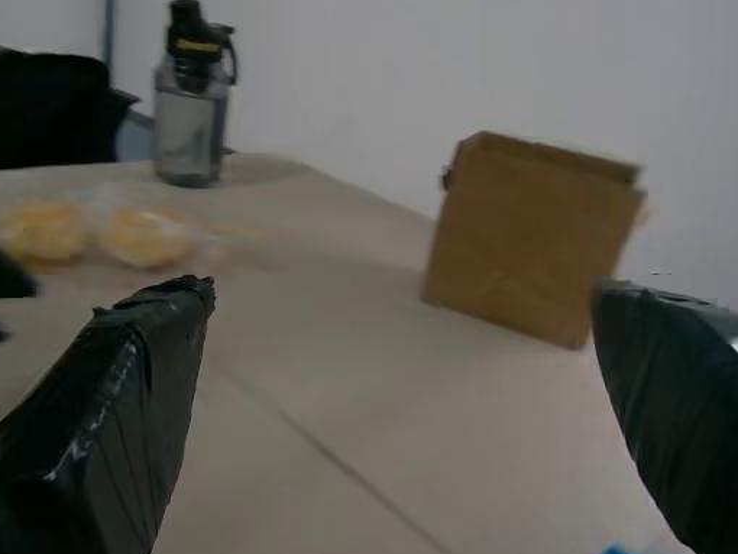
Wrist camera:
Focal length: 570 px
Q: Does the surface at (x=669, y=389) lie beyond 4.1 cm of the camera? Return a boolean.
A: true
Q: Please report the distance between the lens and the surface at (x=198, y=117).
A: 62 cm
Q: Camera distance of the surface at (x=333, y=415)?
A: 33 cm
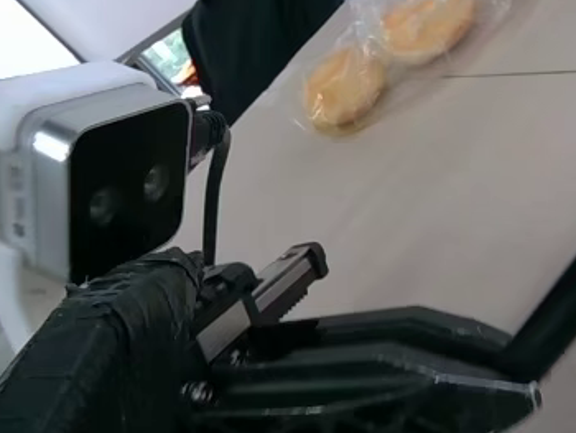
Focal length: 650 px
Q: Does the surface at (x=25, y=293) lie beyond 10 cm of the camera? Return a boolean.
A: true
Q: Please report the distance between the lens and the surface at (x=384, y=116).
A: 43 cm
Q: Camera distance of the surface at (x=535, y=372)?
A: 11 cm
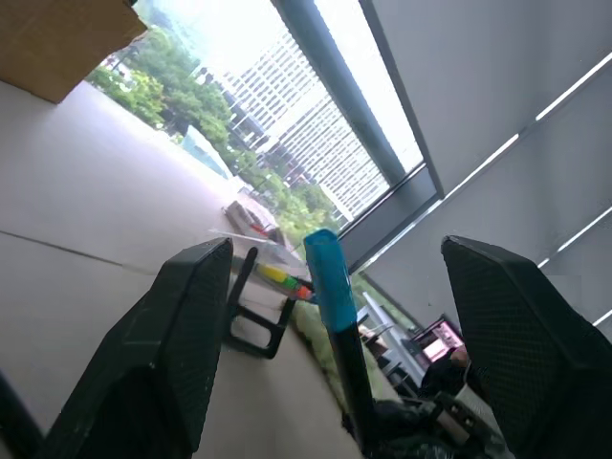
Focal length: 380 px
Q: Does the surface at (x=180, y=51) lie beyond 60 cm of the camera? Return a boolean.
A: true
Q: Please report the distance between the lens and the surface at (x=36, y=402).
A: 18 cm
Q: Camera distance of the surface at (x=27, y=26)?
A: 33 cm
